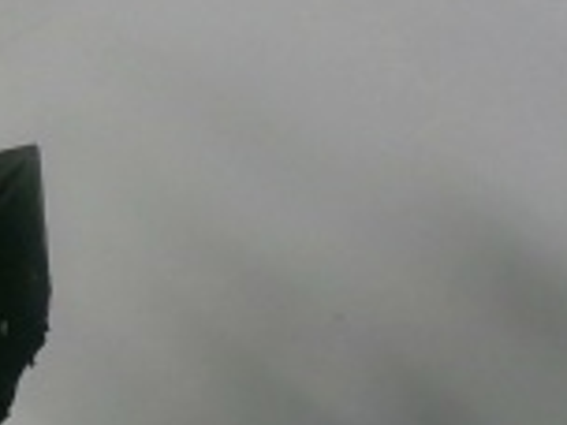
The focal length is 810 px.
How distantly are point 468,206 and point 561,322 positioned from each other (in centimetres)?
3.5

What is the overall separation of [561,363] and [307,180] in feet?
0.238

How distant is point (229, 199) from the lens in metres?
0.203

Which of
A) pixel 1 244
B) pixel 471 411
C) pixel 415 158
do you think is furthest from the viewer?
pixel 415 158

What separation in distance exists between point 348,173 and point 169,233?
4.7 centimetres

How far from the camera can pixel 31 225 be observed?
0.291ft

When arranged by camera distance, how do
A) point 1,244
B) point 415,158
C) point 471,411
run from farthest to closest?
point 415,158, point 471,411, point 1,244

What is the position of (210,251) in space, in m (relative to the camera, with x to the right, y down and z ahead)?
(-0.018, 0.009, 0.197)

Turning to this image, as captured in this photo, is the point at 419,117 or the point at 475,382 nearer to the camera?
the point at 475,382

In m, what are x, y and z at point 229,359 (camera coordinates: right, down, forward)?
(-0.012, 0.033, 0.184)

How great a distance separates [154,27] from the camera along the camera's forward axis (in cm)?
23.1

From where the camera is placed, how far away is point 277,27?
9.00 inches

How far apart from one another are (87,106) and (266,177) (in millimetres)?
55

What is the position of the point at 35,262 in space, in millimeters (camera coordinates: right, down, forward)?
(-27, 5, 90)

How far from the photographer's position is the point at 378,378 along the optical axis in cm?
18.0

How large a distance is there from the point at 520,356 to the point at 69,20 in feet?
0.505

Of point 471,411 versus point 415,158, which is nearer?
point 471,411

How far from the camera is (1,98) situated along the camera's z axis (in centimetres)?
22.2

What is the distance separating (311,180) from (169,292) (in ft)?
0.147

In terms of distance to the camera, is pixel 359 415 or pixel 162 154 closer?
pixel 359 415

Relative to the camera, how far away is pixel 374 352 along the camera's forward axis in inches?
7.20

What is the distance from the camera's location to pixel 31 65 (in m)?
0.227

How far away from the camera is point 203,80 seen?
22.1 cm
